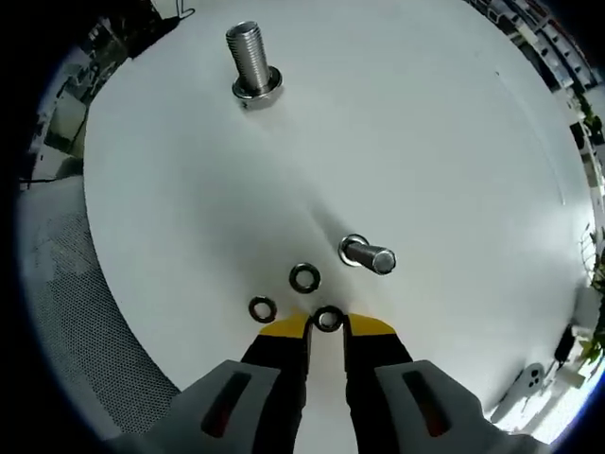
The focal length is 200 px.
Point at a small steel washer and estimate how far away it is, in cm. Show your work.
Position in the image: (303, 267)
Opposite edges: (289, 278), (320, 278)
Size in the image = 320 - 289 = 31 px
Real size ≈ 1.9 cm
Depth = focal length · real size / size in the image = 200 · 1.9 / 31 = 12.3 cm
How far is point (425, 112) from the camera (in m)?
0.130
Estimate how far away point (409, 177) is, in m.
0.127
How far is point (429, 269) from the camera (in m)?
0.126
